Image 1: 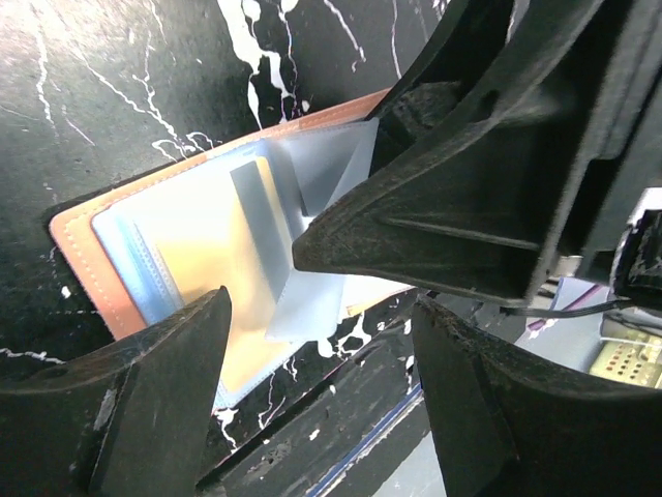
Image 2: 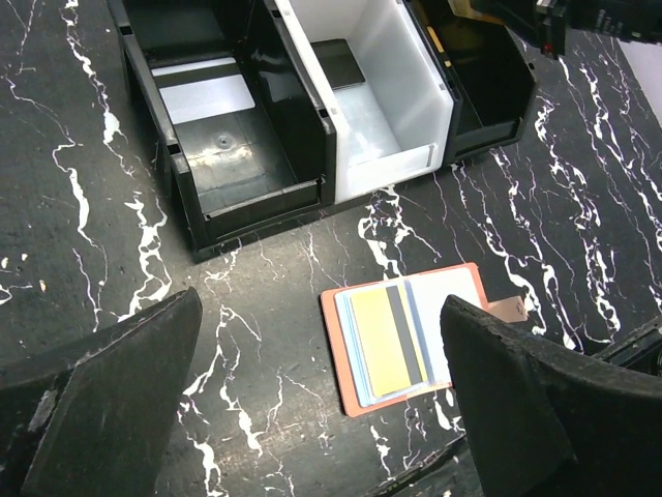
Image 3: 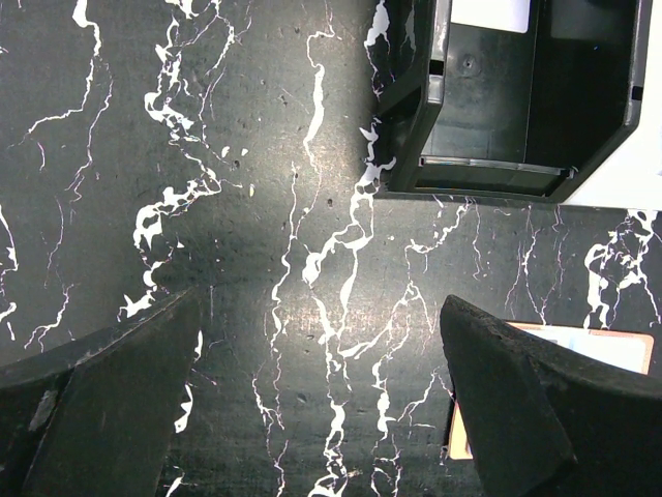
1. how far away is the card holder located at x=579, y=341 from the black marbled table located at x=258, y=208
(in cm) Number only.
25.8
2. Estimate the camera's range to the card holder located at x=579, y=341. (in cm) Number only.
30.3
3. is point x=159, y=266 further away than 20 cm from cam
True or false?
true
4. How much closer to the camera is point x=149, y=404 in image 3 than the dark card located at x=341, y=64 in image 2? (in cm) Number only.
30.6
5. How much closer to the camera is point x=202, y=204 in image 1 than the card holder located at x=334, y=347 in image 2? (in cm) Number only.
18.1
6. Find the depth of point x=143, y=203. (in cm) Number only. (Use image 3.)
24.8
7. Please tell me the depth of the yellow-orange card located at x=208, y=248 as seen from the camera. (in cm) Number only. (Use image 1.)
15.6
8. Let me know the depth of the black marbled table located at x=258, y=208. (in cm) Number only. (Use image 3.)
25.9
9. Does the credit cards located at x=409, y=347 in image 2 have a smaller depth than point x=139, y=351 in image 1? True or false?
false
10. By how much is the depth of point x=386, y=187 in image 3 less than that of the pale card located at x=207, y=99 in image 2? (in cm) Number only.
8.5
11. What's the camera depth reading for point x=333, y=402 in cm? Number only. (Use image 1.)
24.7
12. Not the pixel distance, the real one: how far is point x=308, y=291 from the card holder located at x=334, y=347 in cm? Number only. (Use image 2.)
5.1
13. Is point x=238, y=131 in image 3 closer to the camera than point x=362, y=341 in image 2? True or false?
true
